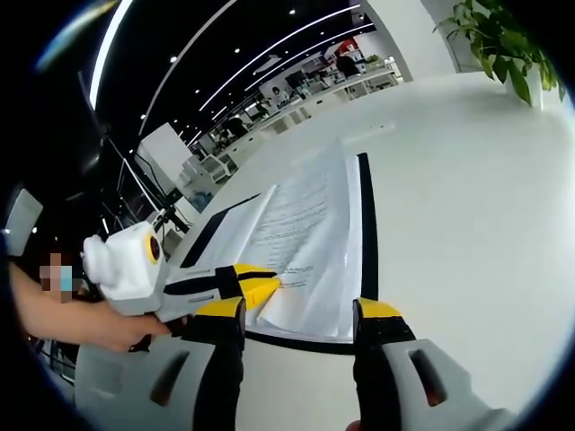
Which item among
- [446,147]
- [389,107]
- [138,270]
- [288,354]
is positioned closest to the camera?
[138,270]

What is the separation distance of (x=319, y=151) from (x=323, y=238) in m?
0.32

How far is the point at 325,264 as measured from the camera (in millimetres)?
183

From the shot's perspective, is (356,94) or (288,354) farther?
(356,94)

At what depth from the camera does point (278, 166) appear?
55.9 centimetres

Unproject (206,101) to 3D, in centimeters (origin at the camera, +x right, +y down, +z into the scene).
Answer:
(-259.1, -344.3, 428.5)

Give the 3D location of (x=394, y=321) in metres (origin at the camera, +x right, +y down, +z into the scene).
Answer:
(0.050, 0.051, 0.076)

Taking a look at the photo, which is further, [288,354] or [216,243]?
[216,243]

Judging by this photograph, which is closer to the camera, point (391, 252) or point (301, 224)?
point (391, 252)

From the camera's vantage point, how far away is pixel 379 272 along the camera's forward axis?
153 millimetres

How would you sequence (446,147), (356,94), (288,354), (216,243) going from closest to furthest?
(288,354), (446,147), (216,243), (356,94)

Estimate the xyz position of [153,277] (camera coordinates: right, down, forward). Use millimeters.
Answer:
(-117, 48, 118)

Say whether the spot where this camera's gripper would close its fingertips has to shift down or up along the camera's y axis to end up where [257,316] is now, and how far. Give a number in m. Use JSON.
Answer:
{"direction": "down", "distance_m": 0.041}

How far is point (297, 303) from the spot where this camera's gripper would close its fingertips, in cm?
4.4

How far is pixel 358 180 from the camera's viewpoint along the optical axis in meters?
0.27

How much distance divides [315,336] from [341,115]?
73.5 centimetres

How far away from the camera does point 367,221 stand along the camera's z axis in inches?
7.99

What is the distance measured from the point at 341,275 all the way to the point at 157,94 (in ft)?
13.62

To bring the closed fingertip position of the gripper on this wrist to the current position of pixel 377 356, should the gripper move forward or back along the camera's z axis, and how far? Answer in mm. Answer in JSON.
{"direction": "back", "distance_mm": 69}

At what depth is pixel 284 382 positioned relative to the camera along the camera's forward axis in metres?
0.12

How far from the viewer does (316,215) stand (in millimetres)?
256

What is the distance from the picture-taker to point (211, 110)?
14.906ft

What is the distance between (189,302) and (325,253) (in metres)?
0.14

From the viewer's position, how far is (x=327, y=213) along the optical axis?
9.66 inches

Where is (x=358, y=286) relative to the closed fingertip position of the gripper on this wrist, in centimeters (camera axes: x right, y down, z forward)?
(4.9, -0.4, 2.2)

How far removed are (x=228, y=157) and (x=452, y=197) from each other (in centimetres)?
349.2

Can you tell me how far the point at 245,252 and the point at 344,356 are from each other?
0.690 feet
